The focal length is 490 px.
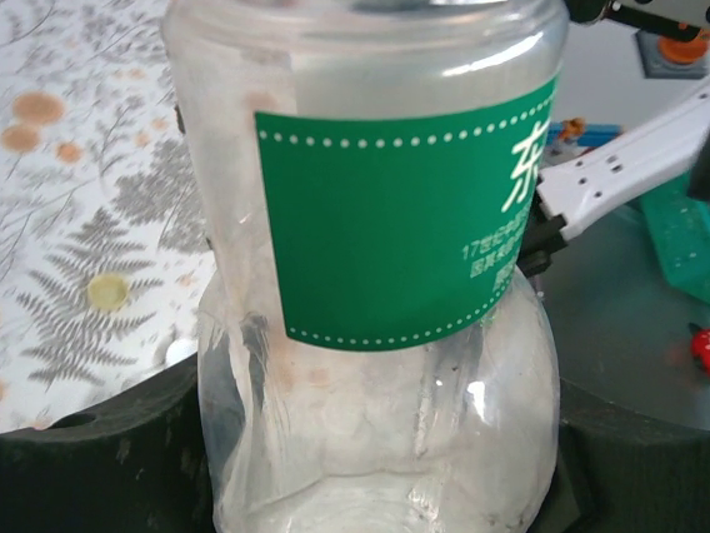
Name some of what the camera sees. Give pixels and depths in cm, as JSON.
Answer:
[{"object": "bottle", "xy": [375, 217], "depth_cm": 6.6}]

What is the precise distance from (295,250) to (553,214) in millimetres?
428

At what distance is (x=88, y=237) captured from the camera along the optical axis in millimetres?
418

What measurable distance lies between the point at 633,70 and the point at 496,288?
72.1 centimetres

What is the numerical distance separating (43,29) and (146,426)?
0.585 metres

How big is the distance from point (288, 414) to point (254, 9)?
62 mm

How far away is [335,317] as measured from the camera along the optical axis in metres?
0.074

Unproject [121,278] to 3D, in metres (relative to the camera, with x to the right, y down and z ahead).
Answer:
(-0.197, 0.010, 0.413)

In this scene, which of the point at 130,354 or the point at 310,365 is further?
the point at 130,354

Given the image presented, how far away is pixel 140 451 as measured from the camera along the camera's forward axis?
0.067m

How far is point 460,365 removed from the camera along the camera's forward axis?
80mm

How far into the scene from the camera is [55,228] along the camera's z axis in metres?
0.410

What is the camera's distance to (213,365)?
3.54 inches

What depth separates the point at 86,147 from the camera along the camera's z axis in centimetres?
45.8

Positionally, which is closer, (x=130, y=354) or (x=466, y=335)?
(x=466, y=335)

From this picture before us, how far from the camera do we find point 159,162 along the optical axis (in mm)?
483

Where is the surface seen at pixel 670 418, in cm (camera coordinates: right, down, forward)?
(40.0, 19.3, 61.2)

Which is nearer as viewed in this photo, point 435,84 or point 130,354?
point 435,84
